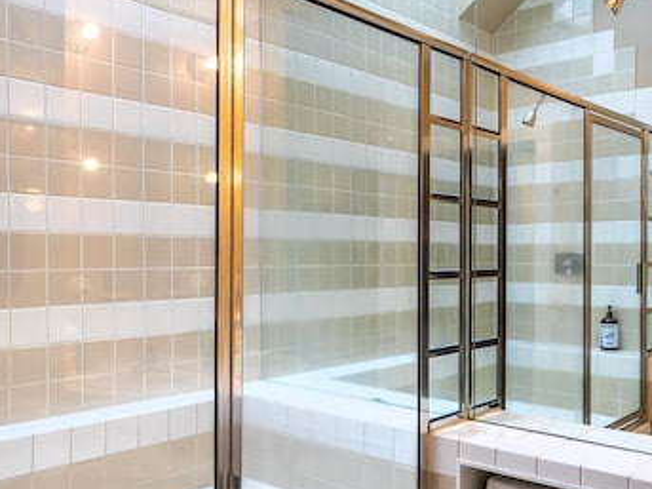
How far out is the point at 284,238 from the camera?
1984 mm

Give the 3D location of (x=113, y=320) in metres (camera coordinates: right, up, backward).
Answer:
(-0.65, -0.23, -2.01)

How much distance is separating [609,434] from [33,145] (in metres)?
1.89

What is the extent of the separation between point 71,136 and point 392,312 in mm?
1115

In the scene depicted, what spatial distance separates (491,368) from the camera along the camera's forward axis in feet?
7.81

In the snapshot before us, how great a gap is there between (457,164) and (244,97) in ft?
2.71

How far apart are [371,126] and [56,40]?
1003mm

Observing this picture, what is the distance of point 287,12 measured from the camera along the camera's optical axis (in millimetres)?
1956

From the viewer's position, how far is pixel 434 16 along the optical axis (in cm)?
284

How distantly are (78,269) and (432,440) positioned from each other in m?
1.19

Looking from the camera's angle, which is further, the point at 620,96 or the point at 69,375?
the point at 620,96

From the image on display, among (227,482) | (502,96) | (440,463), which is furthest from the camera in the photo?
(502,96)

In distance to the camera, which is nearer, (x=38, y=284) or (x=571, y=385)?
(x=38, y=284)

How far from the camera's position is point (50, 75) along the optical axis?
186 cm

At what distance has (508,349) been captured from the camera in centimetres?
246

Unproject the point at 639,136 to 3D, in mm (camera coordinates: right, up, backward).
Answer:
(1071, 368, -2275)

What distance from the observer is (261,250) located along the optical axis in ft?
6.10

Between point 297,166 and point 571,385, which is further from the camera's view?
point 571,385

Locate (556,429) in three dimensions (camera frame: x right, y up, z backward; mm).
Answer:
(734, -590, -2100)

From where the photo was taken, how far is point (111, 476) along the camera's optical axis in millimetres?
2001

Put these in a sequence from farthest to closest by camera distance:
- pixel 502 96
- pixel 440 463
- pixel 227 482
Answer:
pixel 502 96
pixel 440 463
pixel 227 482

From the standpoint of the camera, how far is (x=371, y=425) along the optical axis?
2122 millimetres

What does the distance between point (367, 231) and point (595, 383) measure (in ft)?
3.47
